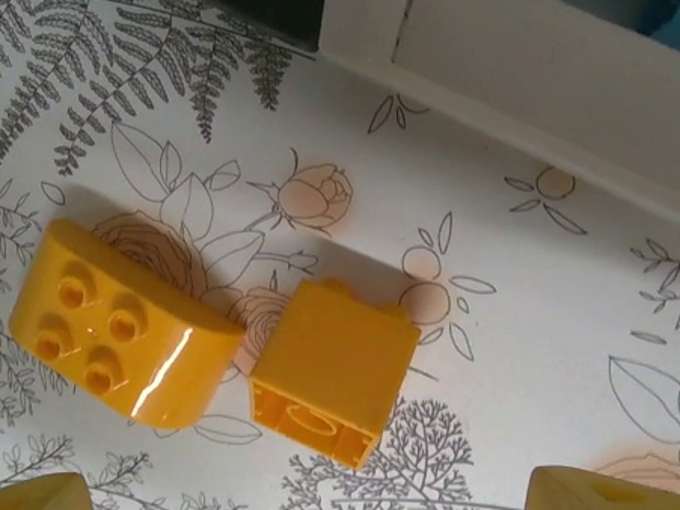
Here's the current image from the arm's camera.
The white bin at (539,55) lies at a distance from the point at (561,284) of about six centimetres.
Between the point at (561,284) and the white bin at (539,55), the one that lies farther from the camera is the point at (561,284).
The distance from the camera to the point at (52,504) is eight centimetres.
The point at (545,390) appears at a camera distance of fifteen centimetres.
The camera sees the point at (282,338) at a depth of thirteen centimetres.
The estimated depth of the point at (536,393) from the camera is fifteen centimetres.
